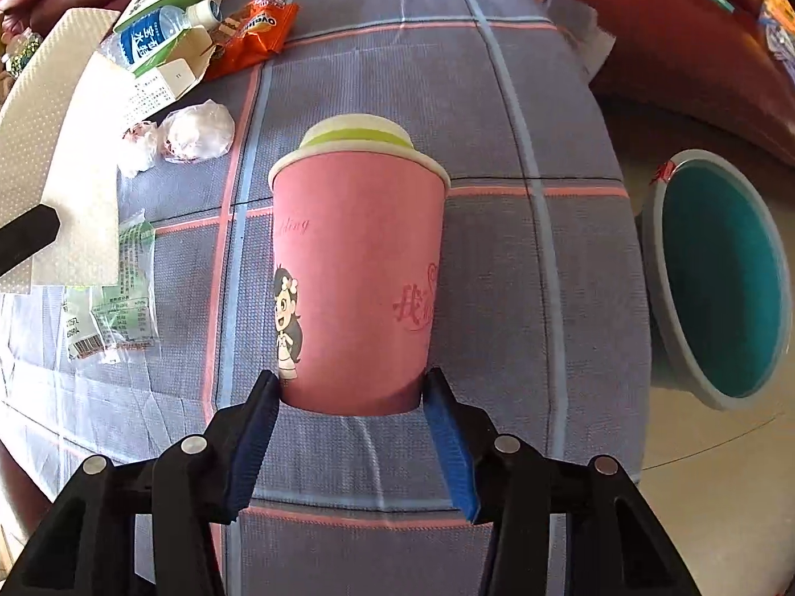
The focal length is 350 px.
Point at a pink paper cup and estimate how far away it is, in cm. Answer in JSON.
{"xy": [357, 278], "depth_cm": 10.5}
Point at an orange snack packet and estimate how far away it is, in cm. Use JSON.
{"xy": [254, 36], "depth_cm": 19.8}
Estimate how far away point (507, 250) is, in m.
0.15
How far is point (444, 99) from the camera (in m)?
0.18
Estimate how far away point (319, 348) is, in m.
0.11
